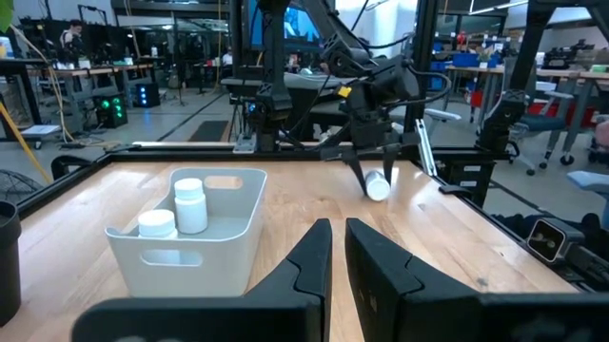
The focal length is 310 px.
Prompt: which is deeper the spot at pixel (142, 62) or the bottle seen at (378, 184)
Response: the spot at pixel (142, 62)

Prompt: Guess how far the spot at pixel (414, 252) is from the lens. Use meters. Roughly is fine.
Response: Roughly 0.42 m.

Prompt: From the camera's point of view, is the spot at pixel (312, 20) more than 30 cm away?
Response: Yes

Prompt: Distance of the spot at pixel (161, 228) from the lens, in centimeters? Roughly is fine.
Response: The spot at pixel (161, 228) sits about 33 cm away.

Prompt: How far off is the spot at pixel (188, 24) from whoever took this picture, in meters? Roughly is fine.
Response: Its depth is about 4.26 m.

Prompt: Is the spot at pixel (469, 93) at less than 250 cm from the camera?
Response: No

